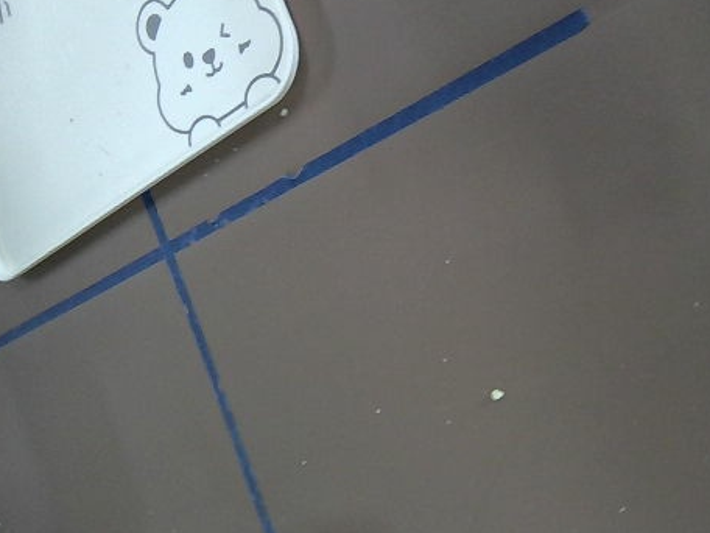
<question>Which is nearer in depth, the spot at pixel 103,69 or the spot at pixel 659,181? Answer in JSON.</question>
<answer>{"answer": "spot at pixel 659,181"}</answer>
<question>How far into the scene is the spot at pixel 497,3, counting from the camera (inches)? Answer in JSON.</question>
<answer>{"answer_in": 14.0}</answer>
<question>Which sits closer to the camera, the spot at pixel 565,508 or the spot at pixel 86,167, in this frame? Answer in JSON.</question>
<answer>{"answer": "spot at pixel 565,508"}</answer>
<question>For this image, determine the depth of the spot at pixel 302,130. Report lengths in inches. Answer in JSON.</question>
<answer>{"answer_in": 17.2}</answer>
